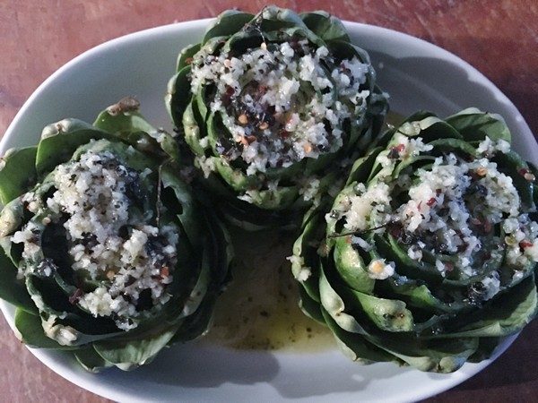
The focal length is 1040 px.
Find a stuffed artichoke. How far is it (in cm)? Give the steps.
Location: (273, 110)
Endpoints: (227, 218), (316, 12)
Size in pixels = √((316 - 227)² + (218 - 12)²) = 224 px
True size ≈ 10.0 cm
Depth = focal length · true size / size in pixels = 1040 · 10.0 / 224 = 46.4 cm
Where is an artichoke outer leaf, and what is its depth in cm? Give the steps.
Location: (502, 313)
Endpoints: (432, 338), (537, 294)
Size in pixels = √((537 - 432)² + (338 - 294)²) = 114 px
True size ≈ 5.0 cm
Depth = focal length · true size / size in pixels = 1040 · 5.0 / 114 = 45.6 cm
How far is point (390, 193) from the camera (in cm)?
45.4
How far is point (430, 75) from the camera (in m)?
0.526
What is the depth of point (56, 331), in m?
0.448
